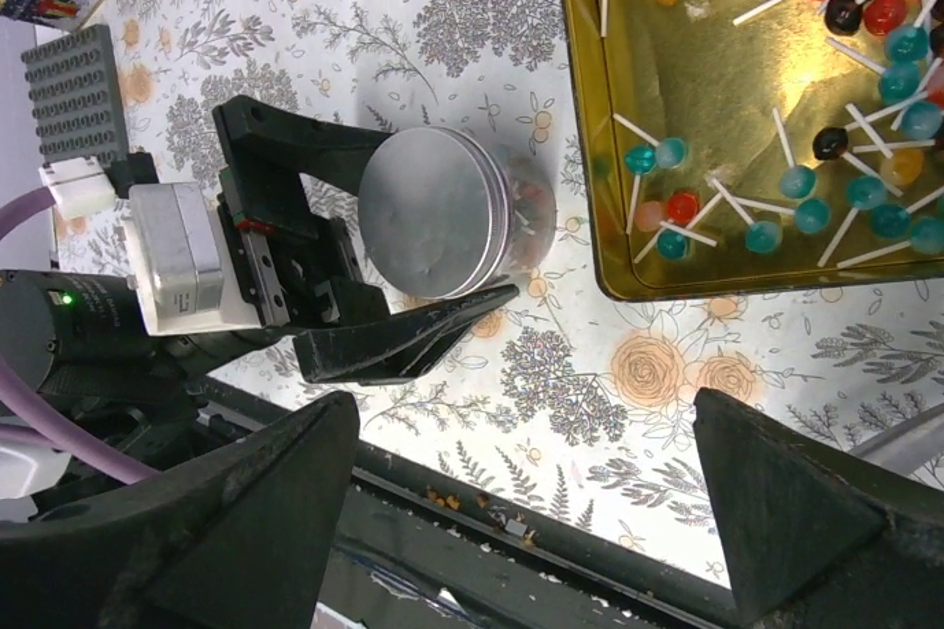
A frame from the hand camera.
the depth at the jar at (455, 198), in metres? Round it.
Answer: 0.28 m
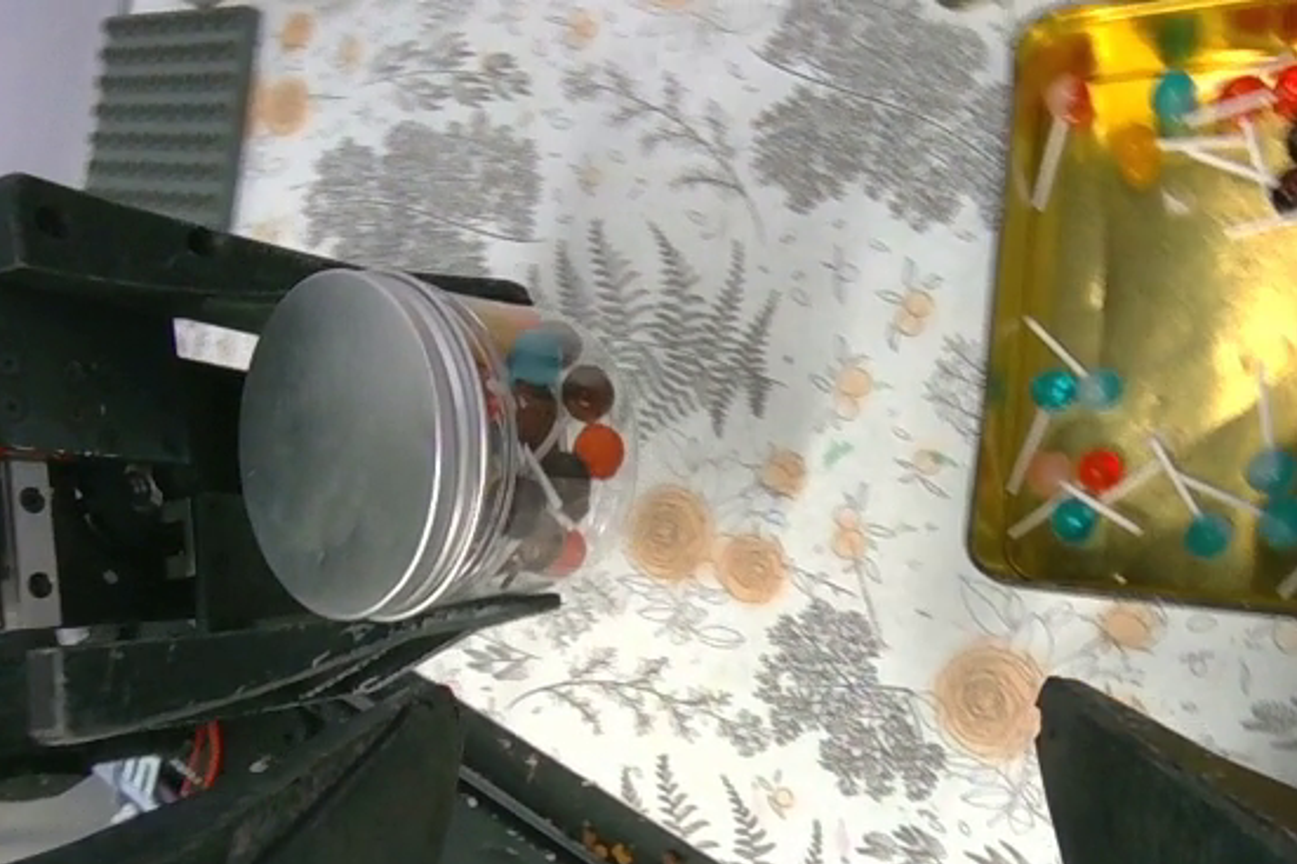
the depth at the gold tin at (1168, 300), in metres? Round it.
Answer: 0.33 m
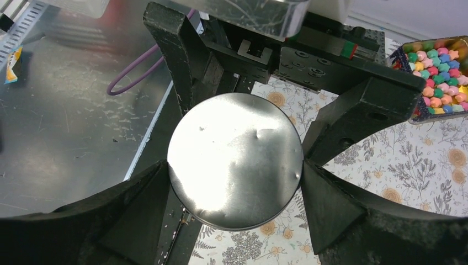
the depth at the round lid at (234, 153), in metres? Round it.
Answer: 0.14 m
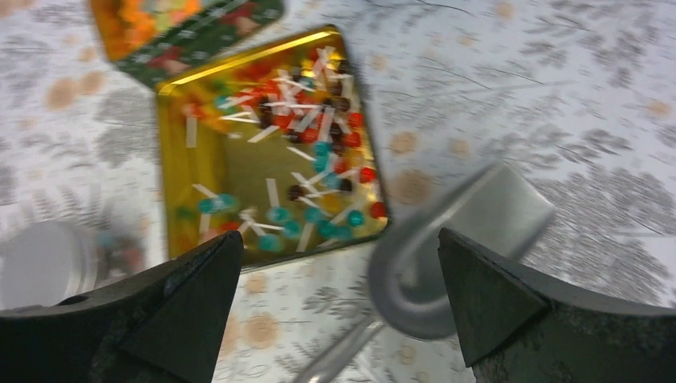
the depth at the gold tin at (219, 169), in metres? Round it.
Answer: 0.32 m
